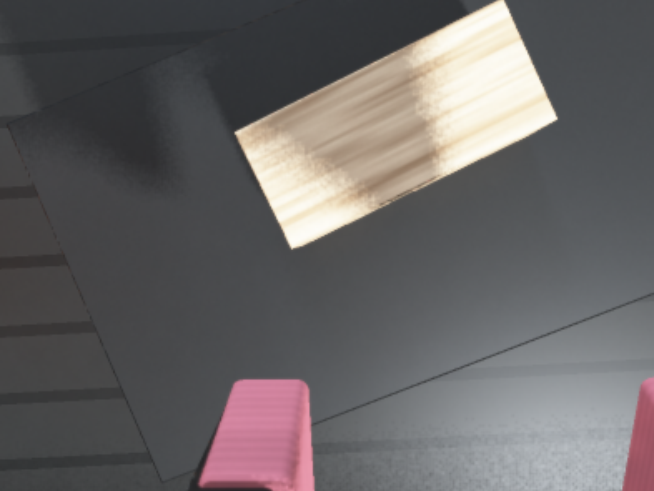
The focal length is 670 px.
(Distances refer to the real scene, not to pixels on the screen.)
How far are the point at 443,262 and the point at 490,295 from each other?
17mm

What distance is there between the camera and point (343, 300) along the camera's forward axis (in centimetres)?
19.5

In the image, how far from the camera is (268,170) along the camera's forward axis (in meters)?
0.165

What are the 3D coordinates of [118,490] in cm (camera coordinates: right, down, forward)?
(-8.9, 10.5, 28.6)

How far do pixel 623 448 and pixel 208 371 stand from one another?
18.4 cm

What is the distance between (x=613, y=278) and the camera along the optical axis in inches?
7.49

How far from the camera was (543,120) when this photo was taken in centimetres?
16.2

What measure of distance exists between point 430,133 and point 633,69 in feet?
0.230

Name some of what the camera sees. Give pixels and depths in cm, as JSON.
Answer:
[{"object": "block", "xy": [396, 125], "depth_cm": 16.3}, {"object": "box", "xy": [428, 255], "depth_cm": 19.3}]

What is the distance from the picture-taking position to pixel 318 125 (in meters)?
0.164

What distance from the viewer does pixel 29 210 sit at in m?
0.285

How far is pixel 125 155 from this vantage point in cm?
19.7

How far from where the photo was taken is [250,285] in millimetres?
196

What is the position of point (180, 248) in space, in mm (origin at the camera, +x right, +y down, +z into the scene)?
(-42, 1, 197)
